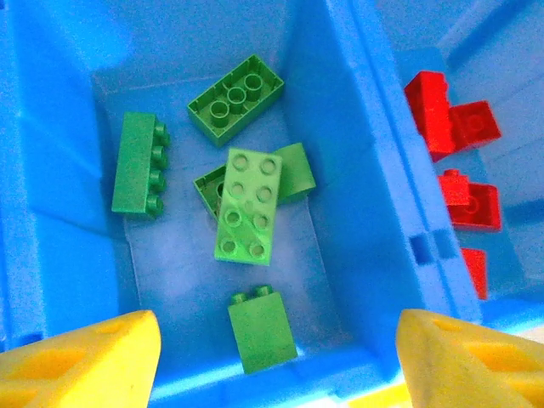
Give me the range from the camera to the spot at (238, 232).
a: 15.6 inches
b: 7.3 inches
b

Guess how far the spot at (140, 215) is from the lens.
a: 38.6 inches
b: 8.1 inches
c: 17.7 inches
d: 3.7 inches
b

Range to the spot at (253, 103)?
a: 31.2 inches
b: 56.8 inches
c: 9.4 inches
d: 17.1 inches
c

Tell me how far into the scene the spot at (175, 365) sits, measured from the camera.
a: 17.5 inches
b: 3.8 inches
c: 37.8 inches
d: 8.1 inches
d

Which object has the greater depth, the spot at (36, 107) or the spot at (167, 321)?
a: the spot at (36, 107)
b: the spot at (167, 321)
b

